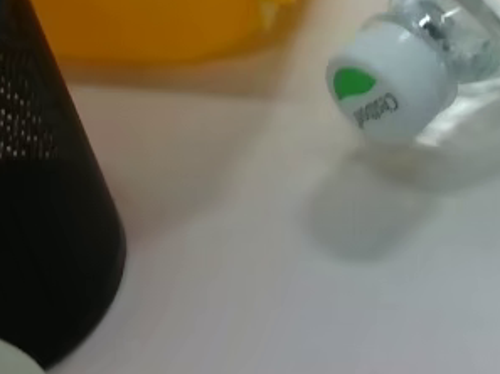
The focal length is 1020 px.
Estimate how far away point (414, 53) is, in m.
0.28
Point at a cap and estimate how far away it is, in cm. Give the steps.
Pixel: (389, 81)
Endpoints: (351, 41), (428, 122)
Size in pixels = √((428 - 351)² + (122 - 41)²) = 112 px
Physical size ≈ 3.0 cm
Depth = focal length × physical size / size in pixels = 1020 × 3.0 / 112 = 27.3 cm
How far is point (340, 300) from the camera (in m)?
0.27
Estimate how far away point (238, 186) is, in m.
0.31
